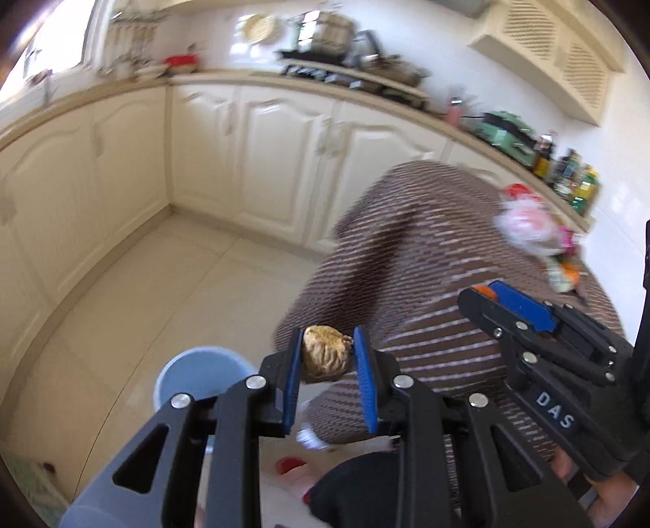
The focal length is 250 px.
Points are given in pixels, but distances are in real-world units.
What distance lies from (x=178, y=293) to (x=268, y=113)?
2.543ft

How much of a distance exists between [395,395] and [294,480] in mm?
655

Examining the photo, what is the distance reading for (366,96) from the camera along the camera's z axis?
0.667 meters

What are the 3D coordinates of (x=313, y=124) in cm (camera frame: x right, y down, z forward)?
(-4.9, -52.4, 77.9)

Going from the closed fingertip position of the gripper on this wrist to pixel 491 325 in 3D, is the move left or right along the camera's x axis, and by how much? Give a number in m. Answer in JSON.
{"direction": "right", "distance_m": 0.087}

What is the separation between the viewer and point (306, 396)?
2.371ft

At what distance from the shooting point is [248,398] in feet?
0.228

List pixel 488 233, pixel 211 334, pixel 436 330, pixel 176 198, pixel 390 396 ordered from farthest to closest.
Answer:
1. pixel 176 198
2. pixel 211 334
3. pixel 488 233
4. pixel 436 330
5. pixel 390 396

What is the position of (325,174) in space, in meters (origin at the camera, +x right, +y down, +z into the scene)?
(-0.007, -0.368, 0.896)

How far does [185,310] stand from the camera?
2.723ft

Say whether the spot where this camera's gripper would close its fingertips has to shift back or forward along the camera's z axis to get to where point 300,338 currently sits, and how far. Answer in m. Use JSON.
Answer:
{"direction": "back", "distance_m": 0.019}

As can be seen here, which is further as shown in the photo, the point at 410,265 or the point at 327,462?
the point at 327,462

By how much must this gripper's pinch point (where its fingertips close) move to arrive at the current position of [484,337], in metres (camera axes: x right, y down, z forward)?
(0.125, 0.018, 0.036)

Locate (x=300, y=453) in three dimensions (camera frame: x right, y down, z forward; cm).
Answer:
(-7.9, 52.6, 58.3)

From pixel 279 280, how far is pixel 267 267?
0.298 ft

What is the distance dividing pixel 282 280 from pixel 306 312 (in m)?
0.671

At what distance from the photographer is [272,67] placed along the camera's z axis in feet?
3.456

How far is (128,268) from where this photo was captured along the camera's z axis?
869mm

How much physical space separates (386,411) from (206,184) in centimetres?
123.2

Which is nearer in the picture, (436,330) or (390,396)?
(390,396)

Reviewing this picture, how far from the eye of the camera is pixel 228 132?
85.7cm

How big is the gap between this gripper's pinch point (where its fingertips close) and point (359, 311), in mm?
242

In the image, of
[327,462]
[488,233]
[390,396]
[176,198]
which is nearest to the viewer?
[390,396]

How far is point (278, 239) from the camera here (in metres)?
1.157

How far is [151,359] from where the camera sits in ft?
2.128

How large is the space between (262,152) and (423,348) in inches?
36.86

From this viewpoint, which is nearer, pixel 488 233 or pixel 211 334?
pixel 488 233
